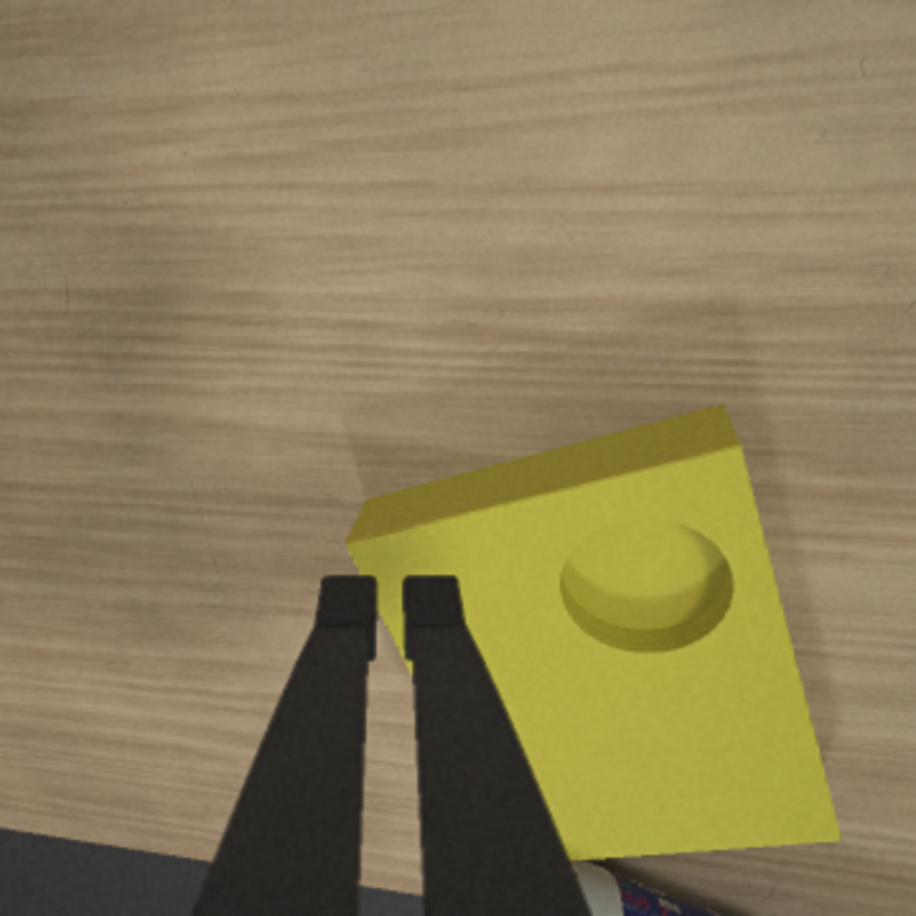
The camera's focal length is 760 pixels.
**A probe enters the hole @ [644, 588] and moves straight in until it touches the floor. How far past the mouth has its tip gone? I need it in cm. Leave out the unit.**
1

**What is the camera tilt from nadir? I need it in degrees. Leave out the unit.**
29

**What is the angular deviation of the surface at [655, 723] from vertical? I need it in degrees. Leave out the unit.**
90

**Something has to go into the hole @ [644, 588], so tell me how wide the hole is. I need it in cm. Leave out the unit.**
4

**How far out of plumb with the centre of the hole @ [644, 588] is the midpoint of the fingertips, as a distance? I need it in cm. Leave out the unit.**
6

